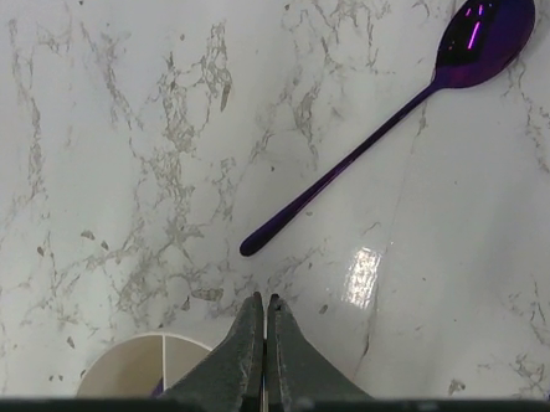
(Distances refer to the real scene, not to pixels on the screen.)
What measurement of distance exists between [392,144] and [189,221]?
151mm

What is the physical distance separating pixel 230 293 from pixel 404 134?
150 mm

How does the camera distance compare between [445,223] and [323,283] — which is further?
[323,283]

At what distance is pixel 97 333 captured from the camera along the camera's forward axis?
382mm

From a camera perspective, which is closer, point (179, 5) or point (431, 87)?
point (431, 87)

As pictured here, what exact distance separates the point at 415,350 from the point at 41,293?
1.051 ft

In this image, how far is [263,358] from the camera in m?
0.10

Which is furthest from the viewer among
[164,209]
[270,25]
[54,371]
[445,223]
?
[54,371]

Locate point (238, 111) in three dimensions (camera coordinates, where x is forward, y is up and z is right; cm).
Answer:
(33.2, 6.3, -2.4)

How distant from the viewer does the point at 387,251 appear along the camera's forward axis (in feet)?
0.91

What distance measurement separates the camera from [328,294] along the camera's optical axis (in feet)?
0.96

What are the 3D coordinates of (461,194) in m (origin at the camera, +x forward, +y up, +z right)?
(0.260, 0.006, 0.100)

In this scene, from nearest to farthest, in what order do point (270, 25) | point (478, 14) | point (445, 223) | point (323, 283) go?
point (478, 14), point (445, 223), point (323, 283), point (270, 25)

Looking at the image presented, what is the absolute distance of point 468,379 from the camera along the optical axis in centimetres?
25.0

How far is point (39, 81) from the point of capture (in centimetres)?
43.5

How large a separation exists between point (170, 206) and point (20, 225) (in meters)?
0.18

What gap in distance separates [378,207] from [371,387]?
10.4 cm

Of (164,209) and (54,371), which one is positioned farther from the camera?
(54,371)

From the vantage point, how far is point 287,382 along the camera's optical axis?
0.272 feet

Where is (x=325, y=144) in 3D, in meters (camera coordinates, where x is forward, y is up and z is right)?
(0.300, 0.037, 0.031)

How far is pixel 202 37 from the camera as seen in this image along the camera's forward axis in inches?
13.81

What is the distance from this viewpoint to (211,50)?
0.35 metres

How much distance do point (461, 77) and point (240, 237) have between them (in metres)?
0.16
